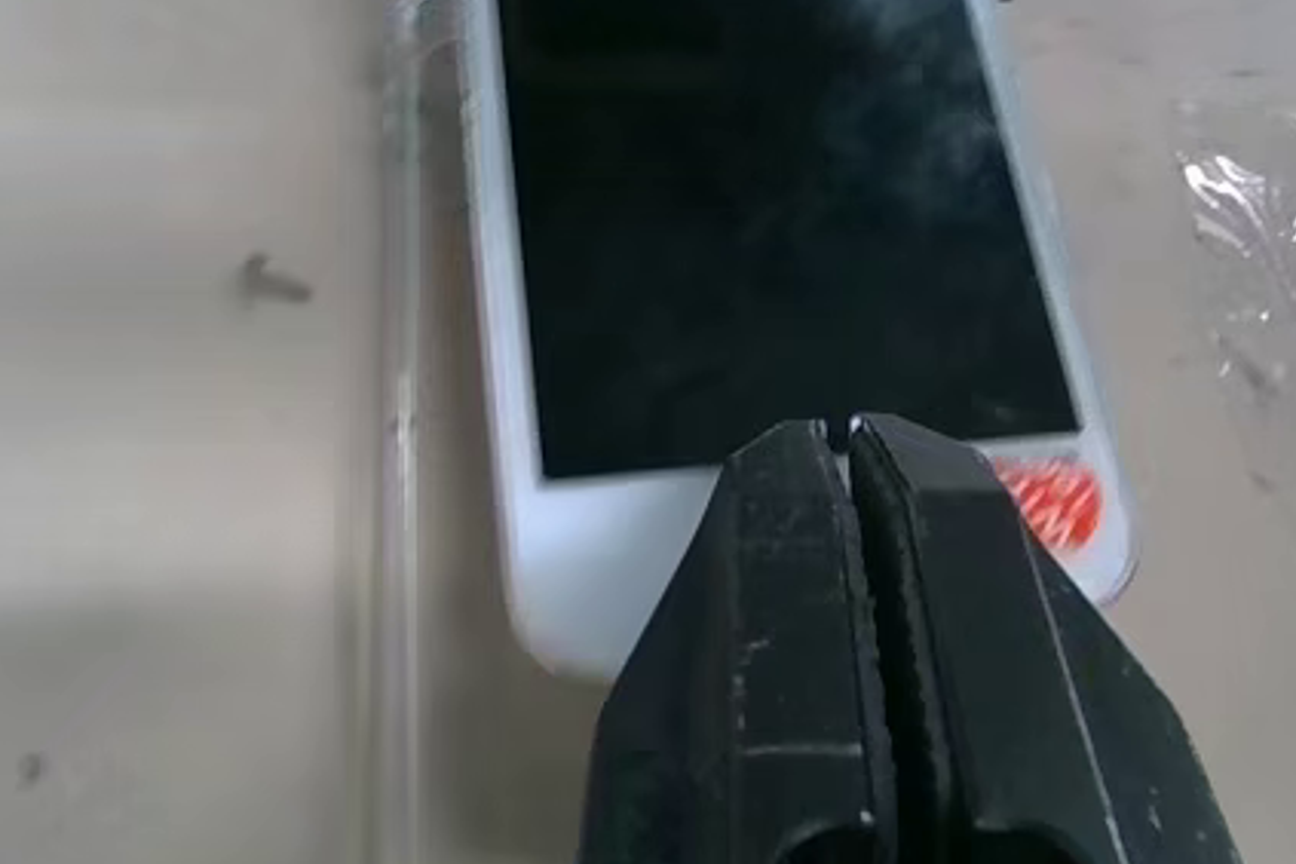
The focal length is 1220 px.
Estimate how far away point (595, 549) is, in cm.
9.6
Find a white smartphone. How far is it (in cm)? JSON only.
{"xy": [764, 200], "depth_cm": 11.3}
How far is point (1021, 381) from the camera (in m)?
0.109
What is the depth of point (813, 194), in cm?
11.4
